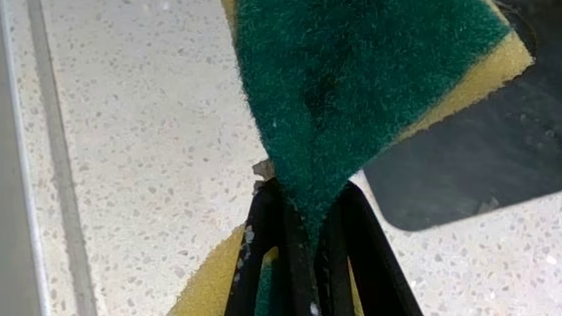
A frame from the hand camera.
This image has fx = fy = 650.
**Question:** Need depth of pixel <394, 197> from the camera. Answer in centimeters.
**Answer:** Approximately 62.6 cm

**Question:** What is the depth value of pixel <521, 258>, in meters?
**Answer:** Approximately 0.334 m

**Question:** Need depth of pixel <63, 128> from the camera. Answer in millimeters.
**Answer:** Approximately 377 mm

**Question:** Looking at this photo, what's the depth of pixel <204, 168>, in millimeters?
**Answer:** Approximately 368 mm

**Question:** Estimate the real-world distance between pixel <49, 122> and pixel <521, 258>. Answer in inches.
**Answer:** Approximately 10.0 in

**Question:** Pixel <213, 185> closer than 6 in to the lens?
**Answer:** No

